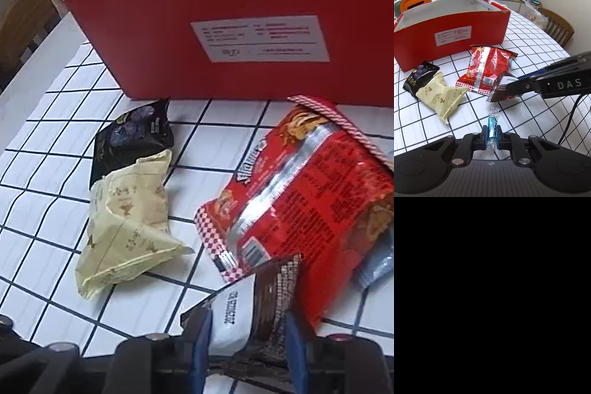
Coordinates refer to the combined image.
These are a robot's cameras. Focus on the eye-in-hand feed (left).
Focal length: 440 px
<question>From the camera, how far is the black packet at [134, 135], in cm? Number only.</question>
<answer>28.7</answer>
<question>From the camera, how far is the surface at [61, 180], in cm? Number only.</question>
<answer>34.5</answer>
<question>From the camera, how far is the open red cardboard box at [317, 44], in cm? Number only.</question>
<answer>23.2</answer>
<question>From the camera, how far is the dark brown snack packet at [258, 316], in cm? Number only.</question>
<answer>13.0</answer>
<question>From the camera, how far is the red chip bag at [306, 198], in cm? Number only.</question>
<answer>19.9</answer>
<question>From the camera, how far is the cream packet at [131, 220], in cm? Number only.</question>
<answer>23.0</answer>
